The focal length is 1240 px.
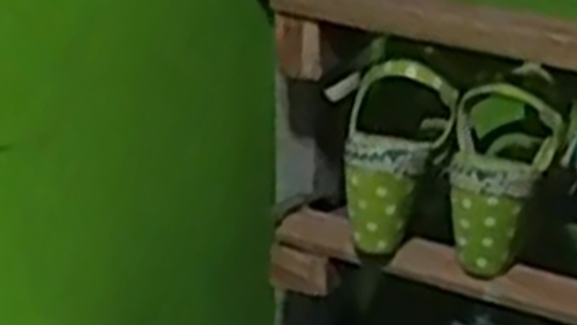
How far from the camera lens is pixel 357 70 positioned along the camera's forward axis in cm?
94.9

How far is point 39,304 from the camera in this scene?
0.891 meters

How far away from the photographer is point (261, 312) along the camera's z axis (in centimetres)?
113.6

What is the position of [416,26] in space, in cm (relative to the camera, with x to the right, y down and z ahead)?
(9.1, -9.7, 88.0)

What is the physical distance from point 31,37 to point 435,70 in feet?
0.946

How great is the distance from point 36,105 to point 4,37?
2.34 inches

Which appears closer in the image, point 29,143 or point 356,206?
point 29,143

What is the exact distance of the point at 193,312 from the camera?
1065 mm

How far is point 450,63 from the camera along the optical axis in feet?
2.963

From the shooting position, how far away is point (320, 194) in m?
1.066

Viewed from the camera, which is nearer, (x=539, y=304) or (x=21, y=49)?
(x=21, y=49)

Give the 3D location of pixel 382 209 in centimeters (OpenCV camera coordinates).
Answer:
(6.9, 3.4, 91.1)

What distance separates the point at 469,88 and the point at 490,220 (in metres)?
0.103

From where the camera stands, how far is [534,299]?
35.82 inches

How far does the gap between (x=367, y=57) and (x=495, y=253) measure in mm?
174

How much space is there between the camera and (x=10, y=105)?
2.656 ft

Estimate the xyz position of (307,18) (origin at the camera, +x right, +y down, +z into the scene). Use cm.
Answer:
(1.4, -10.6, 91.6)

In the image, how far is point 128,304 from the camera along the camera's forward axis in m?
1.000

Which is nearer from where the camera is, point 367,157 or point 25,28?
point 25,28

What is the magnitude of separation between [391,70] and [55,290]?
0.292m

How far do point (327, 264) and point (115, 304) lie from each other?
0.167m
